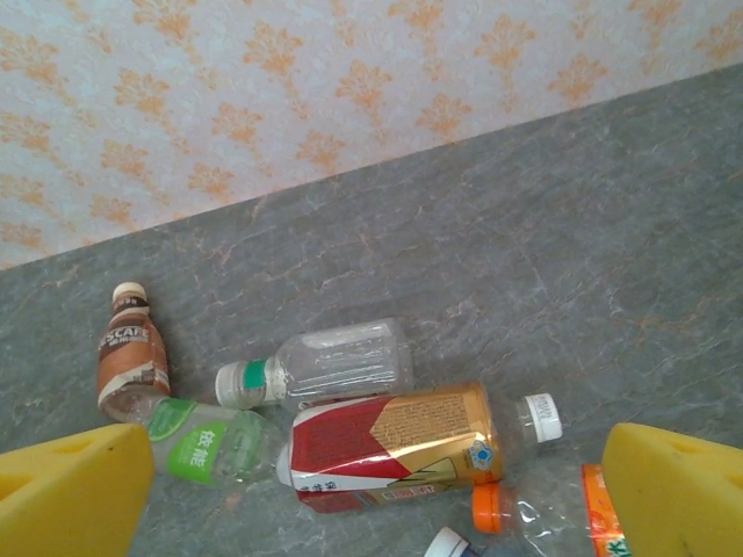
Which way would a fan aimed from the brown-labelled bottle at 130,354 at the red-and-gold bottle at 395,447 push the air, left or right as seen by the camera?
right
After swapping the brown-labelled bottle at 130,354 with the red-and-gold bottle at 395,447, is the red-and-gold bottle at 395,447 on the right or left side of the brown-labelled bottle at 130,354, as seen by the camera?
left
